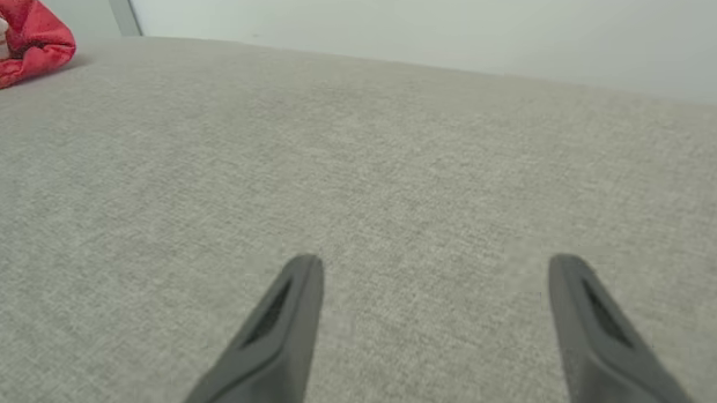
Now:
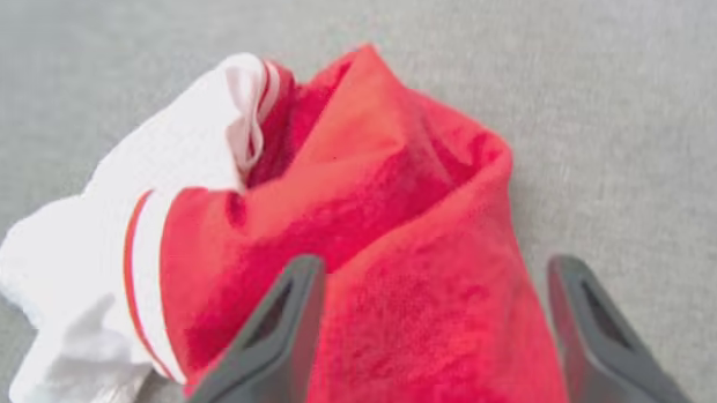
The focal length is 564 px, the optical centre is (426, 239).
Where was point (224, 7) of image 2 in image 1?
[513, 146]
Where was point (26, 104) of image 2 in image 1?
[194, 228]
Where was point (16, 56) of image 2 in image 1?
[204, 156]
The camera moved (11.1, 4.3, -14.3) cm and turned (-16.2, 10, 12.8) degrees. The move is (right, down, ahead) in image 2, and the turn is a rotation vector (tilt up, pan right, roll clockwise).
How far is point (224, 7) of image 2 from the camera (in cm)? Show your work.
Match in image 1: (513, 146)
Lens distortion: small
Without the rotation = (513, 146) rotated by (16.2, -10, -12.8) degrees = (374, -36)
Disparity in x = 374 - 224 = 150 px
Pixels from centre = 374 - 426 = -52 px
Depth = (focal length * move right - pixels from centre * move ahead) / disparity = (564 * 11.1 - (-52) * (-14.3)) / 150 = (6260.4 - 743.6) / 150 = 5516.8 / 150 = 36.8 cm
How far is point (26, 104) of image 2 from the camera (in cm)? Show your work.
Match in image 1: (194, 228)
Lens distortion: too large to triangulate
Estimated depth ≈ 32.5 cm
